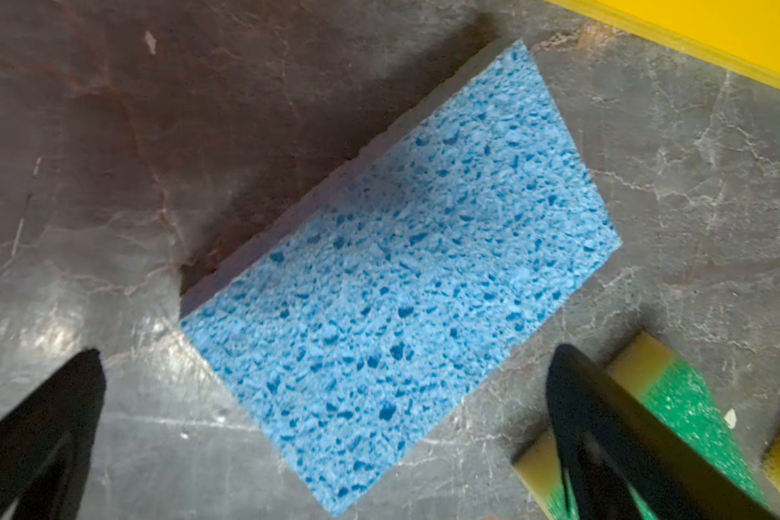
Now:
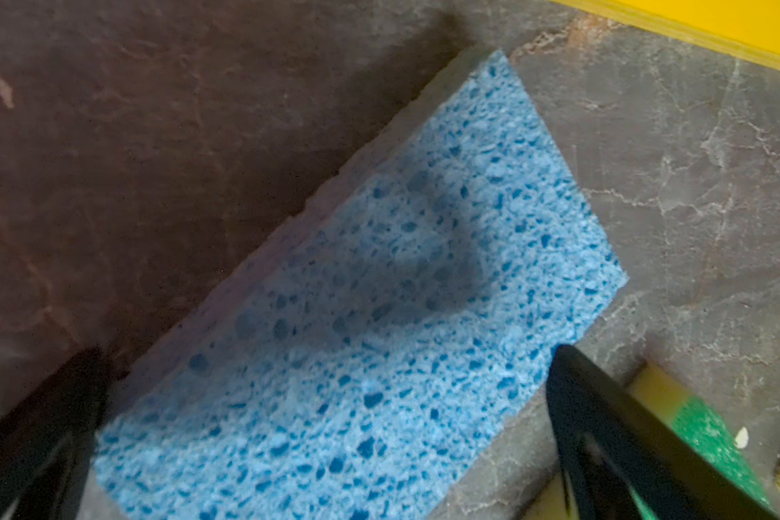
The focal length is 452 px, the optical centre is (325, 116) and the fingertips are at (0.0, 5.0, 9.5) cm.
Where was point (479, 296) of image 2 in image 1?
[495, 238]
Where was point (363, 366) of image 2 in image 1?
[399, 281]
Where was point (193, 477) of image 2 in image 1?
[265, 350]
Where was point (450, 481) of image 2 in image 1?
[463, 393]
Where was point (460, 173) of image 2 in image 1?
[485, 134]
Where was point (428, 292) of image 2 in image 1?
[454, 228]
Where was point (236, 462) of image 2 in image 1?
[297, 343]
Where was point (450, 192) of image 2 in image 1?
[476, 149]
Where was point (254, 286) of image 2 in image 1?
[321, 204]
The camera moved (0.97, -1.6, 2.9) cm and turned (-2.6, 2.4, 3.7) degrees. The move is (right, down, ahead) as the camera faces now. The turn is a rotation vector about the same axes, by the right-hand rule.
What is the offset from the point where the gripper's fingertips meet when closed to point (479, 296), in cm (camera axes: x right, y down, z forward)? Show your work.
In image 1: (495, 238)
Lens distortion: small
Corrected for the turn = (495, 238) rotated by (2.6, -2.4, -3.7) degrees = (479, 204)
Parallax in y = 204 - 296 = -92 px
Pixels from centre = 204 - 116 = 88 px
Depth = (focal length · move down - pixels from centre · move ahead) / parallax = (452 · (-1.6) - 88 · 2.9) / (-92) = (-723.2 - 255.2) / (-92) = -978.4 / (-92) = 10.6 cm
Right of the camera ≈ 3.6 cm
Down from the camera ≈ 4.0 cm
From the fingertips = (right, down, depth) - fingertips = (3.6, 4.0, 10.6) - (0.0, 5.0, 9.5) = (3.6, -1.0, 1.1) cm
Would the fingertips close on that exact spot? maybe
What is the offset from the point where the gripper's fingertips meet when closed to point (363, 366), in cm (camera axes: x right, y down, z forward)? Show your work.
In image 1: (399, 281)
Lens distortion: small
Corrected for the turn = (399, 281) rotated by (2.6, -2.4, -3.7) degrees = (388, 253)
Parallax in y = 253 - 366 = -113 px
Pixels from centre = 253 - 116 = 137 px
Depth = (focal length · move down - pixels from centre · move ahead) / parallax = (452 · (-1.6) - 137 · 2.9) / (-113) = (-723.2 - 397.3) / (-113) = -1120.5 / (-113) = 9.9 cm
Right of the camera ≈ 0.8 cm
Down from the camera ≈ 5.1 cm
From the fingertips = (right, down, depth) - fingertips = (0.8, 5.1, 9.9) - (0.0, 5.0, 9.5) = (0.8, 0.1, 0.4) cm
Would the fingertips close on that exact spot? yes
